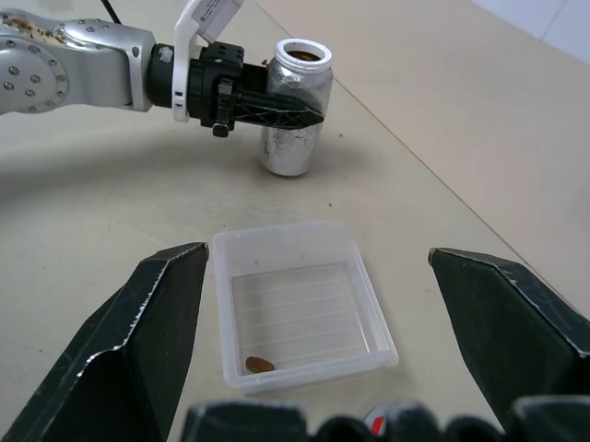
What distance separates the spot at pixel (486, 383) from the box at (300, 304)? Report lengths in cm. 18.9 centimeters
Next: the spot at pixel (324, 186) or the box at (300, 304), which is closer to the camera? the box at (300, 304)
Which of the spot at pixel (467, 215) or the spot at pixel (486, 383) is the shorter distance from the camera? the spot at pixel (486, 383)
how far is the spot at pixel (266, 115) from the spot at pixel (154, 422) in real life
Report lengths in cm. 24.8 centimeters
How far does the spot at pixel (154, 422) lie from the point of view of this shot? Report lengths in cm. 6.6 centimeters
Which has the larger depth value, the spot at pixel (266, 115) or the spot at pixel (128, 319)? the spot at pixel (266, 115)
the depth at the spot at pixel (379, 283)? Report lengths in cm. 27.6 centimeters
